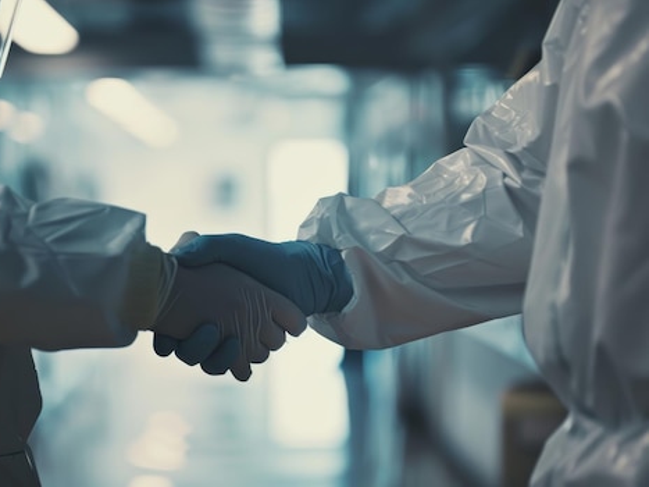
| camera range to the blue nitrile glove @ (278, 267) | 160.7 centimetres |
